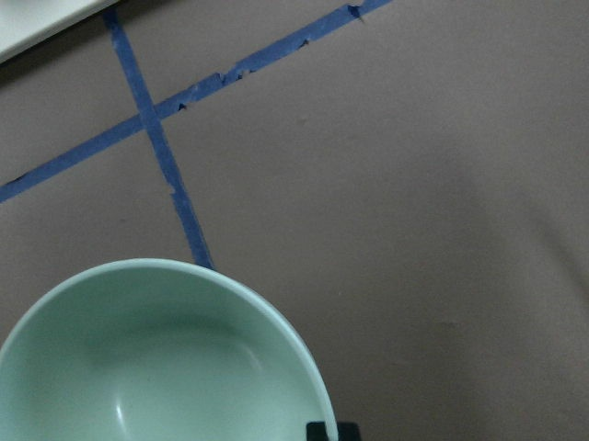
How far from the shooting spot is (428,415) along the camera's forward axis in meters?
0.201

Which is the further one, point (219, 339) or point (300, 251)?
point (300, 251)

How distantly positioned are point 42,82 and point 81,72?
0.089 ft

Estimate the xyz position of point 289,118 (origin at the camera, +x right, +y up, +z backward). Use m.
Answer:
(-0.003, 0.053, -0.223)

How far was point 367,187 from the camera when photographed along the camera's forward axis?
21.3 cm

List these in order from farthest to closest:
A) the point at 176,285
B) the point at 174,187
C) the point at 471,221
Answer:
the point at 174,187 → the point at 471,221 → the point at 176,285

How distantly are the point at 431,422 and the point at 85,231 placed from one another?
0.211 meters

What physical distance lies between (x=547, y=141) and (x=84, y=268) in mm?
252

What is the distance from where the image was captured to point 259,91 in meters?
0.227

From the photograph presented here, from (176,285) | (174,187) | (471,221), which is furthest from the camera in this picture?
(174,187)

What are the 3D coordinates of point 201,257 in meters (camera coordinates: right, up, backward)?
(-0.051, -0.021, -0.230)

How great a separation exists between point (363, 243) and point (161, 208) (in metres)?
0.113

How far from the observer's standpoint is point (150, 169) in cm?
23.9

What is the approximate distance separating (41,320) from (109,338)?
0.093 feet

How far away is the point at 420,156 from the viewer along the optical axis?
20.8cm

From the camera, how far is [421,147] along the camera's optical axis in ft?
0.683

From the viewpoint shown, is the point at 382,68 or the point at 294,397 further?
the point at 382,68

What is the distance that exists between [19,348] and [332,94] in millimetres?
182

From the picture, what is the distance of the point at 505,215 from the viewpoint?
0.652 ft

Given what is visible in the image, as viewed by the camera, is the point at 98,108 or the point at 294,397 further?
the point at 98,108

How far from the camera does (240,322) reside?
0.189m

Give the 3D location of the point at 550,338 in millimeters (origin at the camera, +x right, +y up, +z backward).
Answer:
(115, -54, -192)

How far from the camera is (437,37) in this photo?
0.209m
